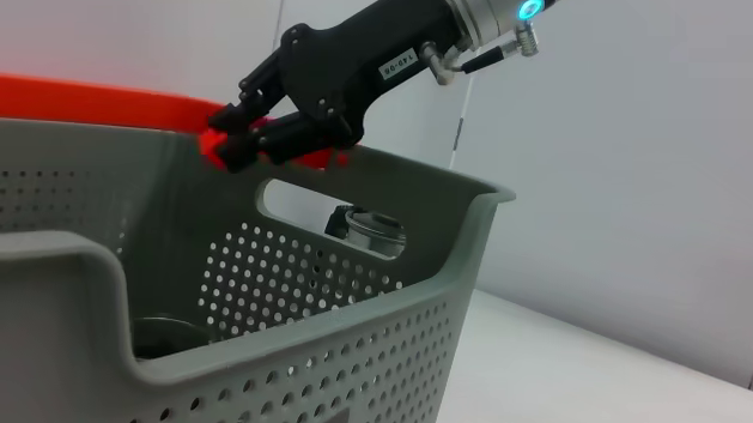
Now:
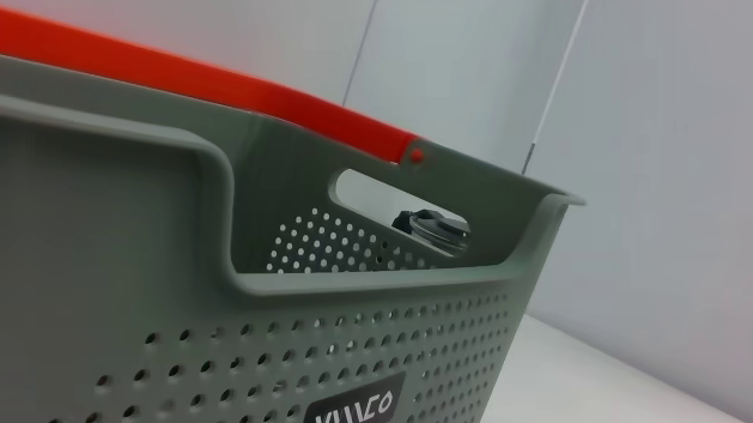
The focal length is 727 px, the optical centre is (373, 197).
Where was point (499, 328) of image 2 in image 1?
[443, 335]
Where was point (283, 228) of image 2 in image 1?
[213, 246]
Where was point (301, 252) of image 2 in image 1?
[235, 269]
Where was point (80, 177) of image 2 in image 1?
out of view
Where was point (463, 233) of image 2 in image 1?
[401, 226]
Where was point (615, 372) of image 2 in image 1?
[563, 336]
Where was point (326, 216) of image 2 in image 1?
[256, 230]
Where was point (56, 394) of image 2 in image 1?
out of view
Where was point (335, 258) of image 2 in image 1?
[271, 272]
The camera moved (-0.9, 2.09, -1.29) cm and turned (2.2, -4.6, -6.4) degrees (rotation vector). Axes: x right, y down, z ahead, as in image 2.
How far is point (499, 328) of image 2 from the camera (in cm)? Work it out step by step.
Same point in image 1: (443, 335)
Lens distortion: small
With the camera's turn undone = (443, 335) rotated by (-2.2, 4.6, 6.4) degrees = (485, 376)
Shift in y = 376 - 328 = 48 px
Pixels from centre = 376 - 197 = 179 px
Depth = (focal length × move down - pixels from centre × move ahead) / shift = (727 × 2.09 - 179 × (-1.29)) / 48 = (1519.43 - (-230.91)) / 48 = 1750.34 / 48 = 36.5 cm
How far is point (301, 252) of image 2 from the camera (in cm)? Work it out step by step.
Same point in image 1: (235, 269)
Lens distortion: small
With the camera's turn undone = (235, 269) rotated by (-2.2, 4.6, 6.4) degrees = (286, 284)
Shift in y = 284 - 252 = 32 px
Pixels from centre = 284 - 197 = 87 px
Depth = (focal length × move down - pixels from centre × move ahead) / shift = (727 × 2.09 - 87 × (-1.29)) / 32 = (1519.43 - (-112.23)) / 32 = 1631.66 / 32 = 51.0 cm
